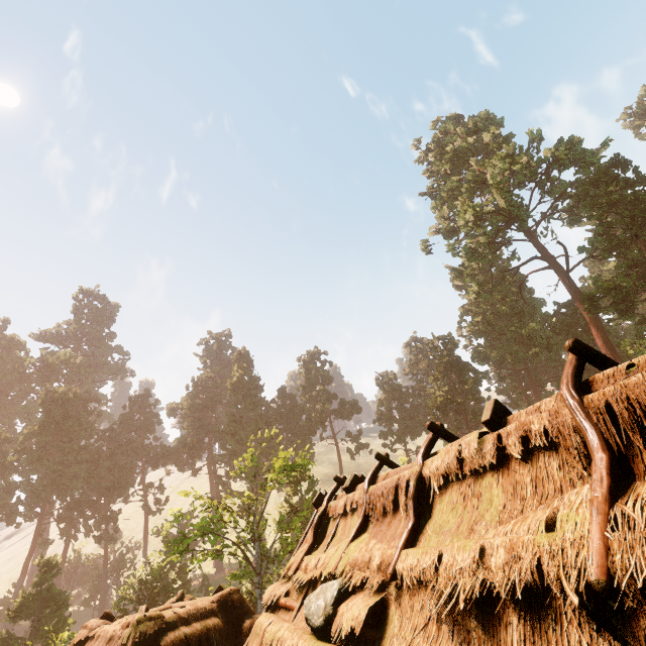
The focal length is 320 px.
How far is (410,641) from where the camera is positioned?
112 inches

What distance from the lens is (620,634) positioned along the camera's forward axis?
164 centimetres

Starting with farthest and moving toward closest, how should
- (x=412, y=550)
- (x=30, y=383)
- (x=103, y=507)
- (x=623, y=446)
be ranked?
(x=30, y=383), (x=103, y=507), (x=412, y=550), (x=623, y=446)

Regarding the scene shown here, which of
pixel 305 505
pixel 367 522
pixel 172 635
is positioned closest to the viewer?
pixel 367 522

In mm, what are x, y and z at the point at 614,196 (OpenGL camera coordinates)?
(25695, 11177, -28500)

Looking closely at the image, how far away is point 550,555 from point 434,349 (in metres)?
44.7

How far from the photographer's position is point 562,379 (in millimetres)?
2932

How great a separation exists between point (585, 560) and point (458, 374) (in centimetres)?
4293

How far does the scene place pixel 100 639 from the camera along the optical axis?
8234mm

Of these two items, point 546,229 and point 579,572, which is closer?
point 579,572

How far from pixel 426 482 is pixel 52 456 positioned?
56222mm

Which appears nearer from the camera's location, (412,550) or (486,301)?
(412,550)

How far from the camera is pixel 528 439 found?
3.14 meters

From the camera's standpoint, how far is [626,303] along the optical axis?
1041 inches

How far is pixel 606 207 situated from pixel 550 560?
38.0 meters

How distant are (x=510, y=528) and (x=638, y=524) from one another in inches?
39.8

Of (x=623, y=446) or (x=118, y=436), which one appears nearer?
(x=623, y=446)

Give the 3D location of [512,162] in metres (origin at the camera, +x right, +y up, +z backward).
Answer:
(18.77, 15.97, -32.03)

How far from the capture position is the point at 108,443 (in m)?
49.5

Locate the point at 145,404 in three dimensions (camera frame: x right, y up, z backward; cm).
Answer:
(-3047, -1398, -5556)

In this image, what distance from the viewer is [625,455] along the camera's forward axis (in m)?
2.25

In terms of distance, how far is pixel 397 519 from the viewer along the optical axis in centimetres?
448

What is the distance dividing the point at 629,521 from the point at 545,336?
46976 mm
